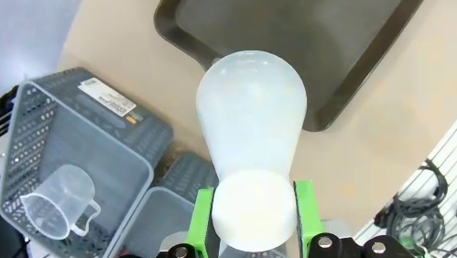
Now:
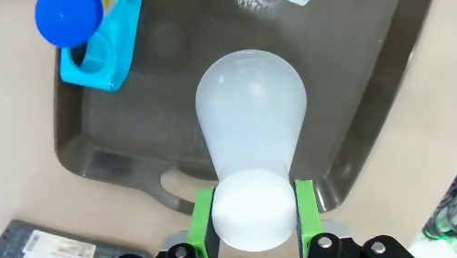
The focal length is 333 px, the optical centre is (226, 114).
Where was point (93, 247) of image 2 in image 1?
[134, 105]
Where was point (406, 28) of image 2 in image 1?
[400, 17]
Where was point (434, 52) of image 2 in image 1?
[420, 47]
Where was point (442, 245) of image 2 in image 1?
out of view
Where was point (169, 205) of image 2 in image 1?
hidden
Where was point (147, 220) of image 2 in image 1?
[184, 97]
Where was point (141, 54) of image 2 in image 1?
out of view
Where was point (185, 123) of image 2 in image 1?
[244, 28]
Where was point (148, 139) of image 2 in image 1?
[216, 30]
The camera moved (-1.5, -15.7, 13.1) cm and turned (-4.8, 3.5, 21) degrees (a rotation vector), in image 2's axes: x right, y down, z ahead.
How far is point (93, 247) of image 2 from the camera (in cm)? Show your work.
In image 1: (134, 105)
Lens distortion: too large to triangulate
Estimated depth ≈ 35.8 cm
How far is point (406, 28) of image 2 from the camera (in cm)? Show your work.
In image 1: (400, 17)
Lens distortion: too large to triangulate
Estimated depth ≈ 25.4 cm
